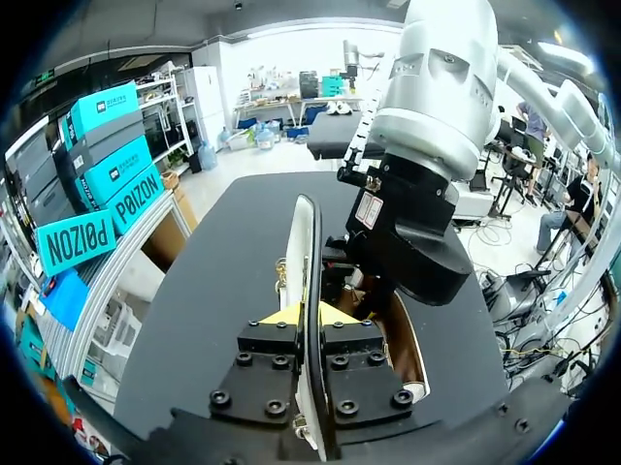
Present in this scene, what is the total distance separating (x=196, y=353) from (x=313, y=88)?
5092 mm

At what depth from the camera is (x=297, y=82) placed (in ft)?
13.613

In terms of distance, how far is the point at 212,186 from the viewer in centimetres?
277.3

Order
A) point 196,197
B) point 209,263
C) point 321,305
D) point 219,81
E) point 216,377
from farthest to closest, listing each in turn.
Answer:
point 219,81 > point 196,197 > point 209,263 > point 216,377 > point 321,305

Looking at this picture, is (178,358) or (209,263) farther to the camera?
(209,263)

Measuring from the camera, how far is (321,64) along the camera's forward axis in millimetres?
3771

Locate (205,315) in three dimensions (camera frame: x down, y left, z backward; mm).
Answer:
(156, 193, -320)

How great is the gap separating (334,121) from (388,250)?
1634 millimetres

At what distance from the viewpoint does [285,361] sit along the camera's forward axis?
67 mm

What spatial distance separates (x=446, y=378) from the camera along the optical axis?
7.61 inches

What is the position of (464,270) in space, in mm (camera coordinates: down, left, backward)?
(27, -102, -106)

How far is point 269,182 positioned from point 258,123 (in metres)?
4.089

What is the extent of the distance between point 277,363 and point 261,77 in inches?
230.12

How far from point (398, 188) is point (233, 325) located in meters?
0.321

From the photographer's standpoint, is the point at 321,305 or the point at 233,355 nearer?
the point at 321,305

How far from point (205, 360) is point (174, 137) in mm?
4227

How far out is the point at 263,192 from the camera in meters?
0.644

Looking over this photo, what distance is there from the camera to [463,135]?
0.336 feet

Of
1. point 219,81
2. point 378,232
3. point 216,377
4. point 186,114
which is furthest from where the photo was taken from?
point 219,81

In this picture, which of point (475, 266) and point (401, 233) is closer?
point (401, 233)

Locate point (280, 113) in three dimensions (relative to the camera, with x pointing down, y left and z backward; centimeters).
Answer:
(-284.0, 70.7, -438.4)

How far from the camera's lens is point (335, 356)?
0.072 meters

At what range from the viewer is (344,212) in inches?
20.46
